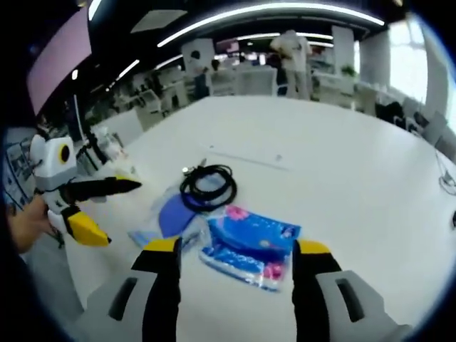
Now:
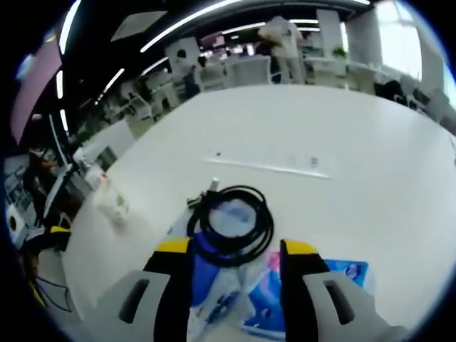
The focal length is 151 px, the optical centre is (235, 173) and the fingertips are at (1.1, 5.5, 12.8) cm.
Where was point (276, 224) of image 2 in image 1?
[239, 191]
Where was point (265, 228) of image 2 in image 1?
[228, 187]
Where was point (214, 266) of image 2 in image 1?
[193, 212]
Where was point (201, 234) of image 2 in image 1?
[189, 193]
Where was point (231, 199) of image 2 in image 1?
[213, 173]
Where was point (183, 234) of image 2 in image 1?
[177, 192]
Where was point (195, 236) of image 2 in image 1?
[184, 193]
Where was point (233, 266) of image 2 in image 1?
[204, 211]
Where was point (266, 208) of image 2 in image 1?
[231, 178]
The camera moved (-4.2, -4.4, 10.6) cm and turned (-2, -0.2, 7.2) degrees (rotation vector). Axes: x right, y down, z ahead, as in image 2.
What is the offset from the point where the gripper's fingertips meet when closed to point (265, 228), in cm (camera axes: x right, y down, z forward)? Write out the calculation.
In image 1: (228, 187)
Lens distortion: small
Without the rotation = (228, 187) rotated by (2, 0.2, -7.2) degrees = (230, 182)
Shift in y = 182 - 228 = -46 px
Pixels from centre = 182 - 173 = 9 px
Depth = (focal length · move down - pixels from centre · move ahead) / shift = (151 · (-4.4) - 9 · 10.6) / (-46) = (-664.4 - 95.4) / (-46) = -759.8 / (-46) = 16.5 cm
Right of the camera ≈ 3.5 cm
Down from the camera ≈ 6.3 cm
Offset = (right, down, depth) - fingertips = (3.5, 6.3, 16.5) - (1.1, 5.5, 12.8) = (2.4, 0.8, 3.7) cm
Between the fingers? no
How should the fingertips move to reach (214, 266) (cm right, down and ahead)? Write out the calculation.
In image 1: (193, 212)
Lens distortion: too large to triangulate
Depth by eye ≈ 15.7 cm
Right of the camera ≈ -2.6 cm
Down from the camera ≈ 11.3 cm
Offset = (right, down, depth) - fingertips = (-2.6, 11.3, 15.7) - (1.1, 5.5, 12.8) = (-3.7, 5.8, 2.9) cm
Between the fingers? no
